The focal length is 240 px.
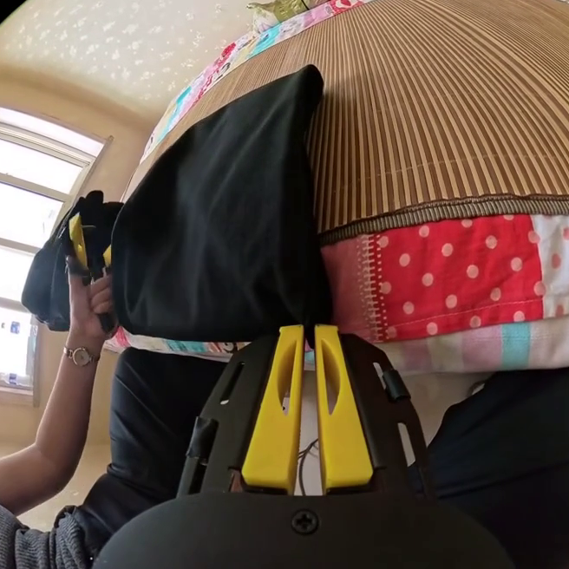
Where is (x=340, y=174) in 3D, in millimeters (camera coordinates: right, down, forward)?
(54, -112, 235)

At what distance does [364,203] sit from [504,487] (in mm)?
240

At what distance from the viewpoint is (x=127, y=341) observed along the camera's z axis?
56.4cm

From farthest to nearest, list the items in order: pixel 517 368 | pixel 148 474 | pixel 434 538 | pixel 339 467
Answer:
pixel 148 474 > pixel 517 368 > pixel 339 467 > pixel 434 538

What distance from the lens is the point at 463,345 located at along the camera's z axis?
0.146m

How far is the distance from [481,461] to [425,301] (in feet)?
0.427

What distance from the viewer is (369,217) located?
19.2 centimetres

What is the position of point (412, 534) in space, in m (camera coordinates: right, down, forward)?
(0.026, 0.051, 0.028)

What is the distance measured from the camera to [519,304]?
0.381ft

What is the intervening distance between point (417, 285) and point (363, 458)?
0.469 ft

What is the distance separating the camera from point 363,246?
194 millimetres

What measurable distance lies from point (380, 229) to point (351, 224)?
0.026 metres

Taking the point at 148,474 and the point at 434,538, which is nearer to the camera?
the point at 434,538

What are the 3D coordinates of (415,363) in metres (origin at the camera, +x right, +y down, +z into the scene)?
(0.109, 0.062, 0.176)

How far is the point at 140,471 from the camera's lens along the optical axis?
0.323 metres

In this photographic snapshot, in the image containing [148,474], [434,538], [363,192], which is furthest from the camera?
[148,474]

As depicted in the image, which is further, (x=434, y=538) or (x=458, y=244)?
(x=458, y=244)

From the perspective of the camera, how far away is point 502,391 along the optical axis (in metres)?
0.145

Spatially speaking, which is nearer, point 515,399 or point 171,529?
point 171,529

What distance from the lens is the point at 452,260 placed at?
5.84 inches

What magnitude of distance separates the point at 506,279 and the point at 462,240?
4.1 centimetres

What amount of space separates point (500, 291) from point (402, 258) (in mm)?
76

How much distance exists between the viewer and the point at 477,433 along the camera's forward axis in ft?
0.444
